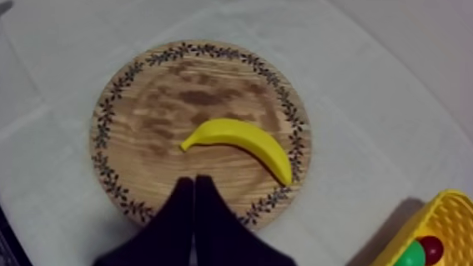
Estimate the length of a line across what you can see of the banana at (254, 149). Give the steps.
Actual size ≈ 12.6 cm
Edges: (195, 130), (288, 161)
Size in pixels = sqrt((288 - 195)^2 + (161 - 130)^2) = 98 px
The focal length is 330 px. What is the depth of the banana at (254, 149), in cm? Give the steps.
Distance = focal length * actual size / size in pixels = 330 * 12.6 / 98 = 42.4 cm
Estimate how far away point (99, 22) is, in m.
0.519
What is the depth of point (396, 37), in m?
0.530
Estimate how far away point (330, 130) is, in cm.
46.0
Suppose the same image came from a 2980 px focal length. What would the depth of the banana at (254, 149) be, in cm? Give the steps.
Distance = focal length * actual size / size in pixels = 2980 * 12.6 / 98 = 383.1 cm
